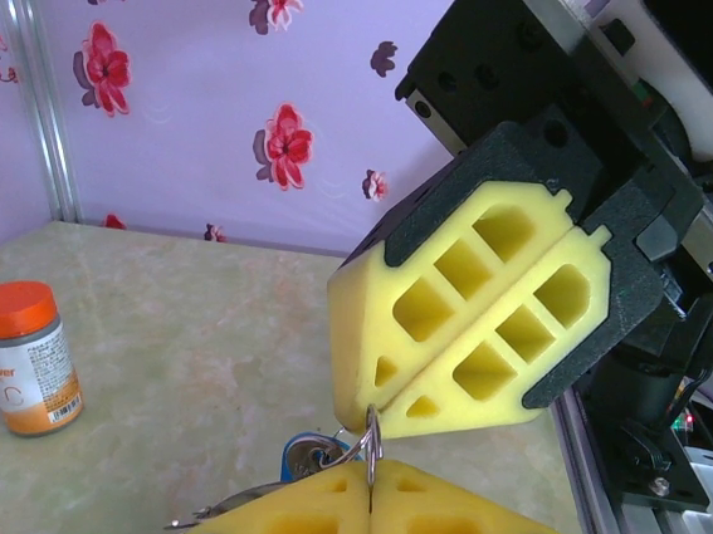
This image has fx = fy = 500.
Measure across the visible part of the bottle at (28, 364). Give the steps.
Physical size ≈ 11.4 cm
Opposite edges: (3, 284), (50, 431)
Size in the image = sqrt((50 - 3)^2 + (431 - 284)^2) = 154 px
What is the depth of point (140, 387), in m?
0.433
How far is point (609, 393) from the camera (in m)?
0.406
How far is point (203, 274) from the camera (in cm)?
63.3
